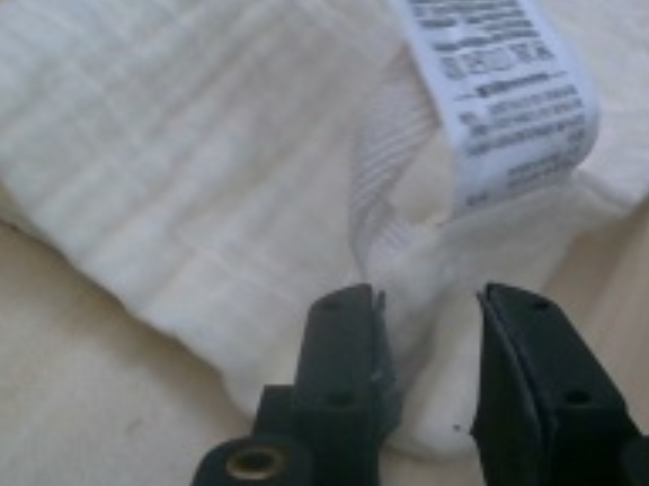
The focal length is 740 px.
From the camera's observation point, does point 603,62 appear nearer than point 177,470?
No

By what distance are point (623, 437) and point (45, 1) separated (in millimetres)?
149

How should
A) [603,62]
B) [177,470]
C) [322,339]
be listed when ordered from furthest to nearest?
[603,62] > [177,470] > [322,339]

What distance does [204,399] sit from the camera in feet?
0.42

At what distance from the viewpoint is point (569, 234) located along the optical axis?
0.17 metres

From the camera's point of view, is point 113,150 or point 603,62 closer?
point 113,150

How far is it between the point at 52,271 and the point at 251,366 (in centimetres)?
4.1

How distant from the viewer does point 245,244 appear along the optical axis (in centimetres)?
14.9

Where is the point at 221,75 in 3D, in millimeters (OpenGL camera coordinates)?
(-23, 37, -169)

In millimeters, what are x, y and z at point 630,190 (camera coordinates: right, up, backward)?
(71, 12, -168)

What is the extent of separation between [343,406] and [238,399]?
61 millimetres

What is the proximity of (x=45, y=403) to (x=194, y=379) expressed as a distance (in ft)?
0.08

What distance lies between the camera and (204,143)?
16.0cm

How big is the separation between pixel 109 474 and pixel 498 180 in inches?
3.10

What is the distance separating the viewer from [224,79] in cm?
16.9

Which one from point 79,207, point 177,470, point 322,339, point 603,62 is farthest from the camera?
point 603,62

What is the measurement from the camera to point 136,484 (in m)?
0.12

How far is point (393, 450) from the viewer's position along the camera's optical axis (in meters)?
0.13

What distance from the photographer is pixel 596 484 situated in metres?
0.07

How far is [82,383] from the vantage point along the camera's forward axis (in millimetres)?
127

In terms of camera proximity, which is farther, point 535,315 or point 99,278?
point 99,278

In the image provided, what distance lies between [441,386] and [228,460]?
49 millimetres

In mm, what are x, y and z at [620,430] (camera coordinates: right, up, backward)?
(30, -19, -72)
